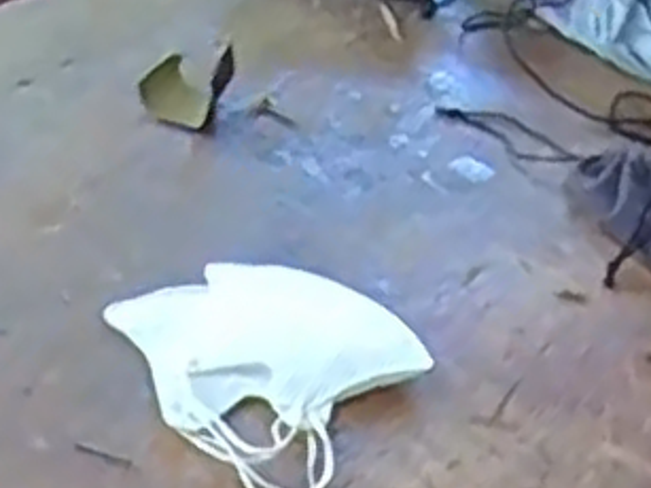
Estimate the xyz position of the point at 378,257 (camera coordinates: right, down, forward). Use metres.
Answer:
(0.029, 0.008, 0.707)

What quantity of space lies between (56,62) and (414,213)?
268 millimetres

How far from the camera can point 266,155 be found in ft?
2.574

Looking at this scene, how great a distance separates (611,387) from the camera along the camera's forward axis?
639 mm

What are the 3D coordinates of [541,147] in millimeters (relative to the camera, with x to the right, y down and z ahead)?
(136, -61, 829)

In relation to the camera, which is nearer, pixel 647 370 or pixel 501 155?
pixel 647 370

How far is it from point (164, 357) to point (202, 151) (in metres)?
0.207

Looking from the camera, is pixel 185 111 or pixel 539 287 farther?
pixel 185 111

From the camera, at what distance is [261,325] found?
621mm

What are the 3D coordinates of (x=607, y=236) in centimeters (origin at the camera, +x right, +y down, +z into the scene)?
(15.7, -0.4, 73.4)

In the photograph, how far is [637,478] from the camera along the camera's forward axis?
57.6cm

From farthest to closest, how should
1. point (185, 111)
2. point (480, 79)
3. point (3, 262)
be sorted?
point (480, 79)
point (185, 111)
point (3, 262)

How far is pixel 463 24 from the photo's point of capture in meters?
0.959

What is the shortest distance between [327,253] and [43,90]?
9.20 inches

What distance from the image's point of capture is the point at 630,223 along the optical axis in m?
0.741

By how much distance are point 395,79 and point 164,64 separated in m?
0.157

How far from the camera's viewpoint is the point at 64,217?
2.266 feet

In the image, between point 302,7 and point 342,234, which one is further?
point 302,7

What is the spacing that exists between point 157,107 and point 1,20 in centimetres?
15.2

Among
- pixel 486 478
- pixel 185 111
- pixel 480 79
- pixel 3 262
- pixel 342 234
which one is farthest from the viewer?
pixel 480 79

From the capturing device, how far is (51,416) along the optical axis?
55.3cm

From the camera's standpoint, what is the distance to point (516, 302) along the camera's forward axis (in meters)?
0.687

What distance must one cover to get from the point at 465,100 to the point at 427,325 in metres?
0.273
